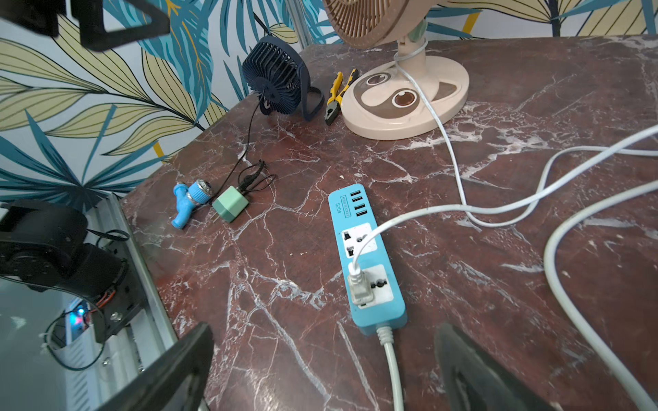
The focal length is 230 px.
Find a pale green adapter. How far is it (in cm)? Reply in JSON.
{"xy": [229, 204], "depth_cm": 37.3}
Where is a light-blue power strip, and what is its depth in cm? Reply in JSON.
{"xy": [385, 311], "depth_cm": 20.6}
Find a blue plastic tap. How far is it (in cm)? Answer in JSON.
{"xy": [195, 196], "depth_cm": 41.5}
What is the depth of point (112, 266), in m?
0.36
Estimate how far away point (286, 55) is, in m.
0.43
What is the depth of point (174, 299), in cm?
33.0
